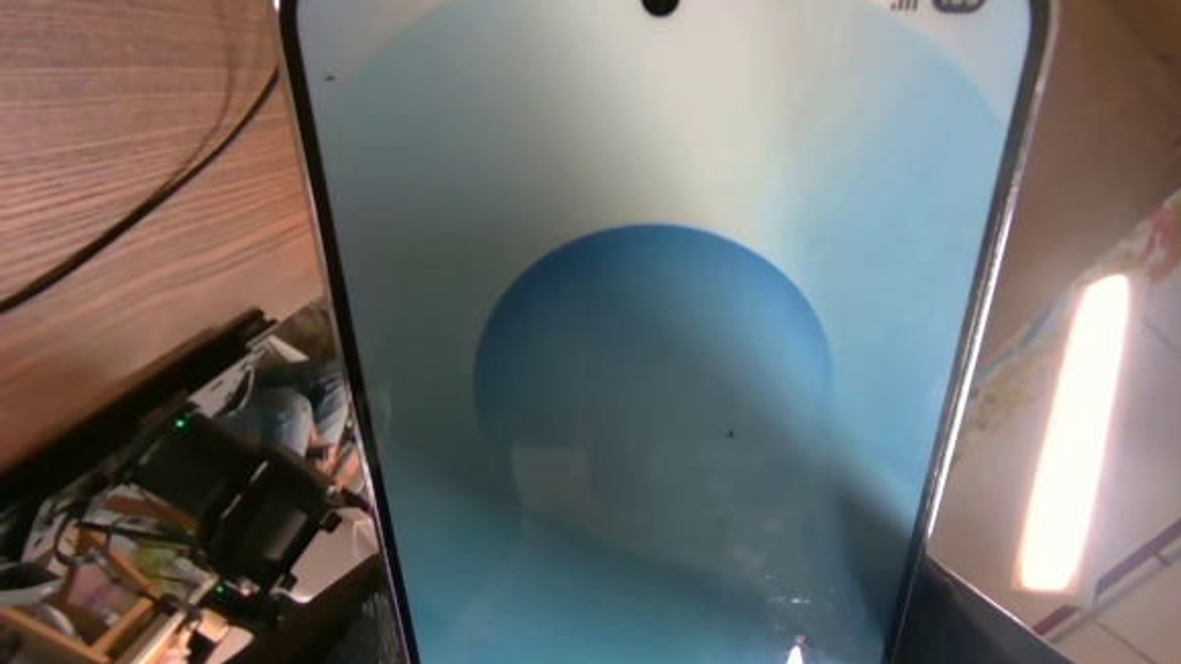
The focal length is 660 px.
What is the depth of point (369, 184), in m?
0.069
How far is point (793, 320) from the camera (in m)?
0.073
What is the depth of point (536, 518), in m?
0.086
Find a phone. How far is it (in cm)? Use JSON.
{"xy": [662, 180], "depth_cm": 6.8}
